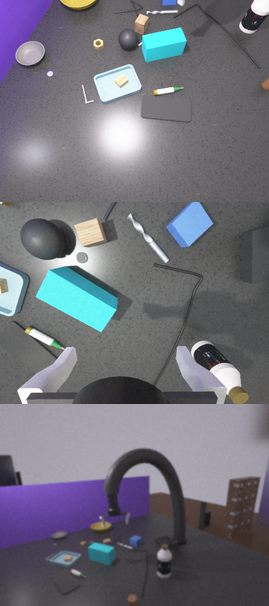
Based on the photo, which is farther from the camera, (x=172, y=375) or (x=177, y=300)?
(x=172, y=375)

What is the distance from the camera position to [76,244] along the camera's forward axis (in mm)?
305

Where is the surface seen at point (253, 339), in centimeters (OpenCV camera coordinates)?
(32.6, 10.1, 41.0)

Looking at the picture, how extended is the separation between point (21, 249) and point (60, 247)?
10.1 centimetres

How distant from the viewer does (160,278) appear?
0.339 meters

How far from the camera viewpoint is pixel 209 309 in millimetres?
372

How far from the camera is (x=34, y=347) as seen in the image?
364 millimetres

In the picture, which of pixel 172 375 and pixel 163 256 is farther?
pixel 172 375

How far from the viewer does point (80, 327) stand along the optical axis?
0.364 meters

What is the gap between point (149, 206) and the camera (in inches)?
11.51

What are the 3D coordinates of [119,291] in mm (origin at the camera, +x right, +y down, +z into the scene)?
(-35, -27, 342)

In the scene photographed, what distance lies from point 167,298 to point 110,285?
13.7 centimetres

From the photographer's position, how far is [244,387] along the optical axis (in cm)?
46.8

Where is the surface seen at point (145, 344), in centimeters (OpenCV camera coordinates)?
(2.9, 11.0, 39.3)

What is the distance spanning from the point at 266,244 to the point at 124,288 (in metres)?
0.300

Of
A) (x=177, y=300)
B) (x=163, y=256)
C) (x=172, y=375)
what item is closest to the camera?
(x=163, y=256)

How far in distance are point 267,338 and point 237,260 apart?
249 mm

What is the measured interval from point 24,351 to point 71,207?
0.347m

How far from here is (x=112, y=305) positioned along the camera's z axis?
11.21 inches

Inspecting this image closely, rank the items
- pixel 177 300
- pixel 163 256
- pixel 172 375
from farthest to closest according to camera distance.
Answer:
pixel 172 375, pixel 177 300, pixel 163 256

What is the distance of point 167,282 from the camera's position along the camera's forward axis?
34.3 centimetres

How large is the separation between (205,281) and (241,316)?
14.5 centimetres
